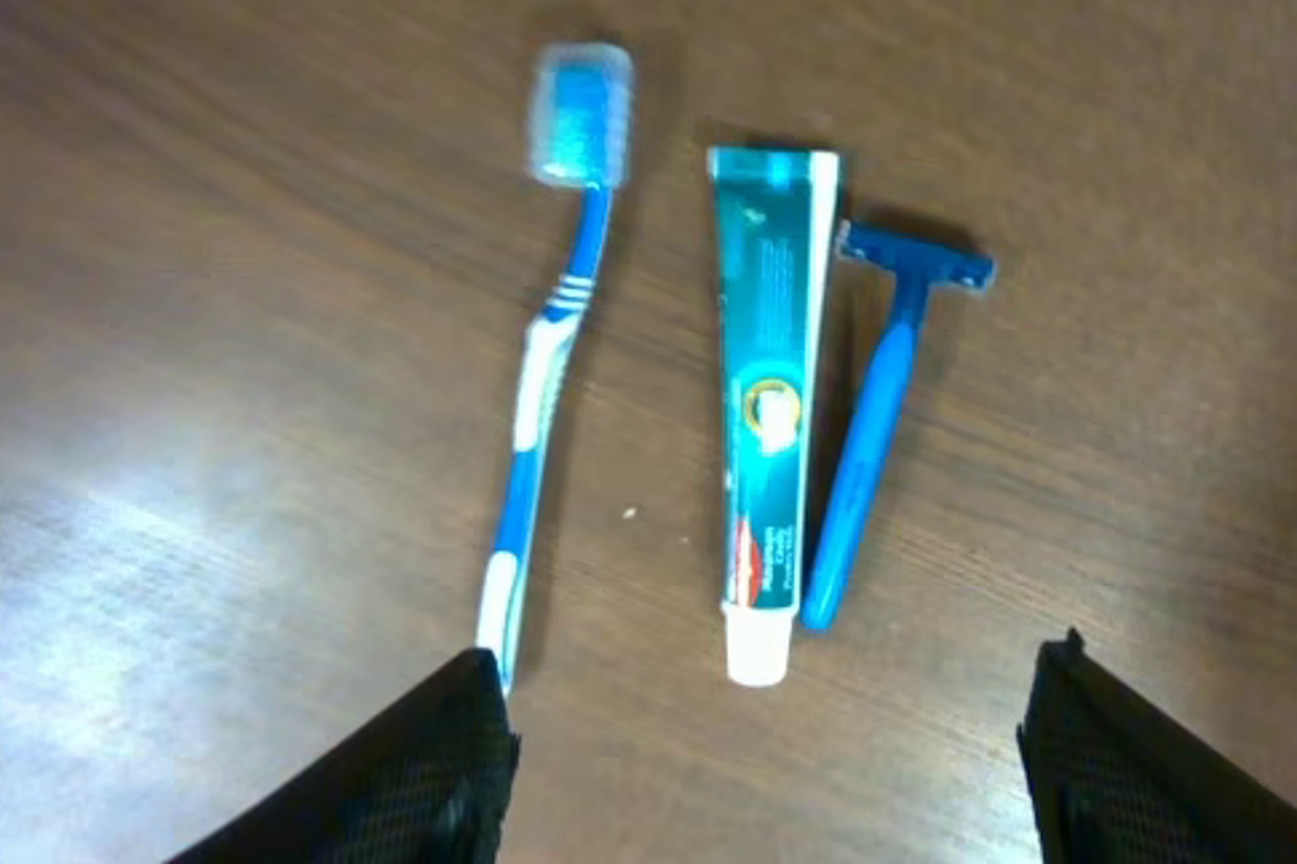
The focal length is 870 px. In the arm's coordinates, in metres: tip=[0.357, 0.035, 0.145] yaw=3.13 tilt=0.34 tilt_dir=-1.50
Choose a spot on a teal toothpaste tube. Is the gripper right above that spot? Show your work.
Teal toothpaste tube: pixel (776, 183)
Where the gripper would land: (787, 451)
Gap right in the image ≈ -0.004 m
Gap up in the image ≈ 0.071 m
Image right, in the arm's axes = (cos(yaw), sin(yaw)) = (cos(3.13), sin(3.13)) = (-1.000, 0.012)
Image up, in the arm's axes = (-sin(yaw), cos(yaw)) = (-0.012, -1.000)
Move = gap right · image right + gap up · image up = -0.004 · (-1.000, 0.012) + 0.071 · (-0.012, -1.000) = (0.003, -0.071) m
Target = tip + move = (0.357, 0.035) + (0.003, -0.071) = (0.360, -0.036) m
Distance to move = √(0.003² + (-0.071)²) = 0.071 m
Lined up (within 0.02 m)? 0.071 ≥ 0.02, so no
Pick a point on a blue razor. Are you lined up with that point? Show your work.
Blue razor: pixel (923, 263)
Where the gripper would land: (787, 451)
Gap right in the image ≈ 0.036 m
Gap up in the image ≈ 0.049 m
Image right, in the arm's axes = (cos(yaw), sin(yaw)) = (cos(3.13), sin(3.13)) = (-1.000, 0.012)
Image up, in the arm's axes = (-sin(yaw), cos(yaw)) = (-0.012, -1.000)
Move = gap right · image right + gap up · image up = 0.036 · (-1.000, 0.012) + 0.049 · (-0.012, -1.000) = (-0.037, -0.049) m
Target = tip + move = (0.357, 0.035) + (-0.037, -0.049) = (0.320, -0.014) m
Distance to move = √((-0.037)² + (-0.049)²) = 0.061 m
Lined up (within 0.02 m)? 0.061 ≥ 0.02, so no
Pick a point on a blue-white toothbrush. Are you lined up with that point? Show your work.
Blue-white toothbrush: pixel (578, 113)
Where the gripper would land: (787, 451)
Gap right in the image ≈ -0.055 m
Gap up in the image ≈ 0.087 m
Image right, in the arm's axes = (cos(yaw), sin(yaw)) = (cos(3.13), sin(3.13)) = (-1.000, 0.012)
Image up, in the arm's axes = (-sin(yaw), cos(yaw)) = (-0.012, -1.000)
Move = gap right · image right + gap up · image up = -0.055 · (-1.000, 0.012) + 0.087 · (-0.012, -1.000) = (0.054, -0.088) m
Target = tip + move = (0.357, 0.035) + (0.054, -0.088) = (0.411, -0.053) m
Distance to move = √(0.054² + (-0.088)²) = 0.103 m
Lined up (within 0.02 m)? 0.103 ≥ 0.02, so no
